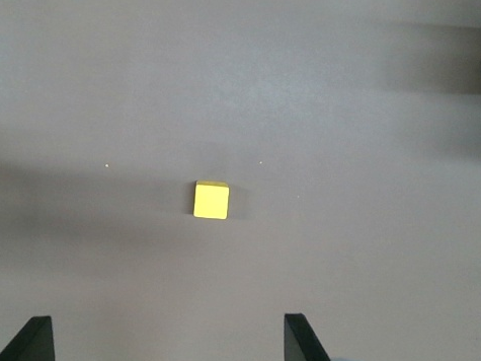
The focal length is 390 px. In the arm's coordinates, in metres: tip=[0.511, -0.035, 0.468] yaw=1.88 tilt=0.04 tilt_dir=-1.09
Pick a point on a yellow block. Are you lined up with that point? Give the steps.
Yellow block: at (211, 195)
Spot straight below the gripper: (198, 179)
Gap right in the image ≈ 0.020 m
Gap up in the image ≈ -0.018 m
Image right, in the arm's axes = (cos(yaw), sin(yaw)) = (cos(1.88), sin(1.88)) = (-0.304, 0.953)
Image up, in the arm's axes = (-sin(yaw), cos(yaw)) = (-0.953, -0.304)
Move = gap right * image right + gap up * image up = 0.020 * (-0.304, 0.953) + (-0.018) * (-0.953, -0.304) = (0.011, 0.025) m
Target = tip + move = (0.511, -0.035) + (0.011, 0.025) = (0.522, -0.010) m
Length of the move = sqrt(0.011^2 + 0.025^2) = 0.027 m
Lined up (within 0.02 m)? 0.027 >= 0.02, so no
